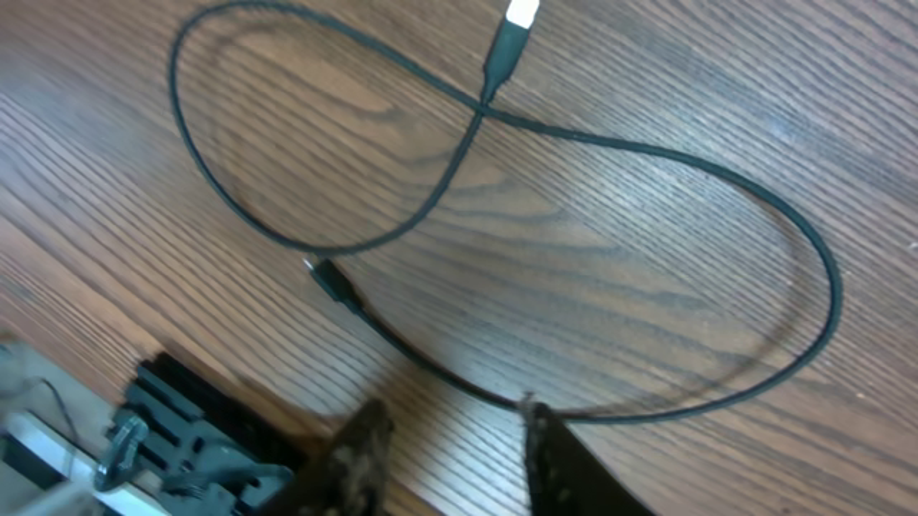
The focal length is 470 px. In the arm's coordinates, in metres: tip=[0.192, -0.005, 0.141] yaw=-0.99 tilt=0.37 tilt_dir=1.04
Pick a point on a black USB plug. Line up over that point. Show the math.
Black USB plug: at (511, 36)
Where the gripper would land: (508, 288)
Offset right in the picture: about -0.001 m
Offset up in the picture: about 0.124 m
Picture right, in the arm's axes = (cos(yaw), sin(yaw)) = (cos(-0.99), sin(-0.99)) = (0.549, -0.836)
Picture up, in the arm's axes = (-sin(yaw), cos(yaw)) = (0.836, 0.549)
Move = offset right * picture right + offset up * picture up = -0.001 * (0.549, -0.836) + 0.124 * (0.836, 0.549) = (0.103, 0.069) m
New position = tip + move = (0.192, -0.005) + (0.103, 0.069) = (0.295, 0.064) m
Length of the move = sqrt(0.103^2 + 0.069^2) = 0.124 m
Already lined up (within 0.02 m)? 0.124 >= 0.02, so no
